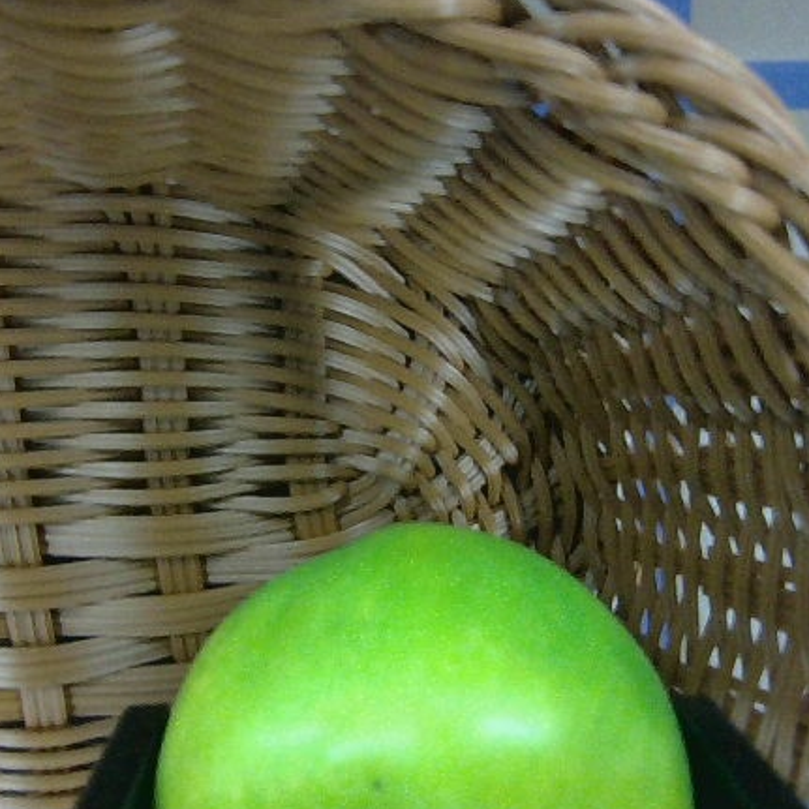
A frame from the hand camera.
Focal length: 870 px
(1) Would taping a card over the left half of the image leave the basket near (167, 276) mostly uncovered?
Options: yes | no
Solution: no
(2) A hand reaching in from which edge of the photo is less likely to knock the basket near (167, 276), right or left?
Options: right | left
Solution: right
